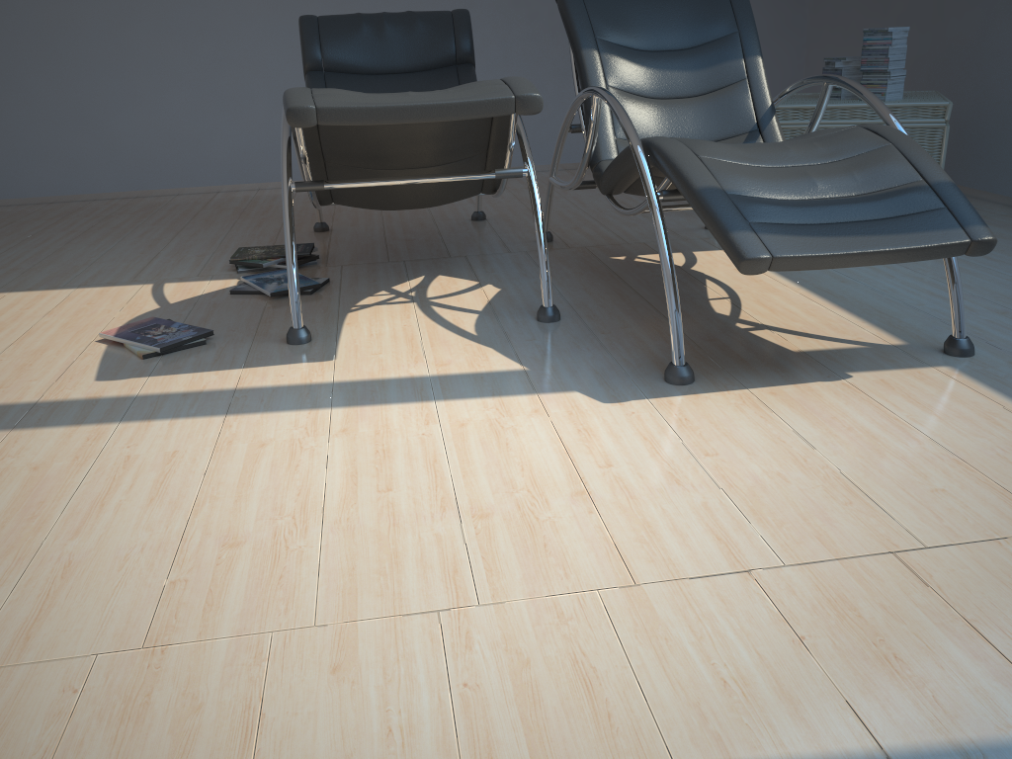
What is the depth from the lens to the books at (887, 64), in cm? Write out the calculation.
Edge pixels: (891, 27), (886, 102)
True size across the line of sight ≈ 32.5 cm
Apparent size = √((891 − 886)² + (102 − 27)²) = 75 px
Focal length ≈ 880 px
Depth = focal length × true size / apparent size = 880 × 32.5 / 75 = 381.3 cm
